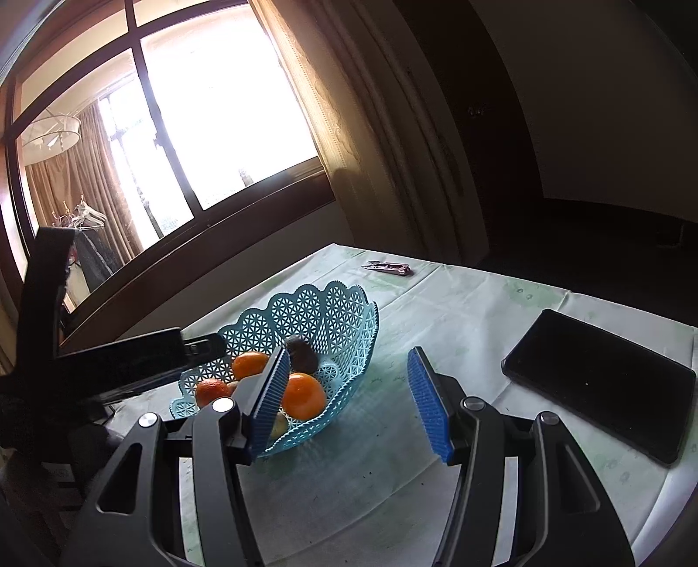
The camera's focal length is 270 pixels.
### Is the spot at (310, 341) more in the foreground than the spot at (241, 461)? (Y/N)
N.

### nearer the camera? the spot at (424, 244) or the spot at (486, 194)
The spot at (424, 244).

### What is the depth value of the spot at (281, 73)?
79.9 cm.

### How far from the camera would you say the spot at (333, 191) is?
84.8 cm.

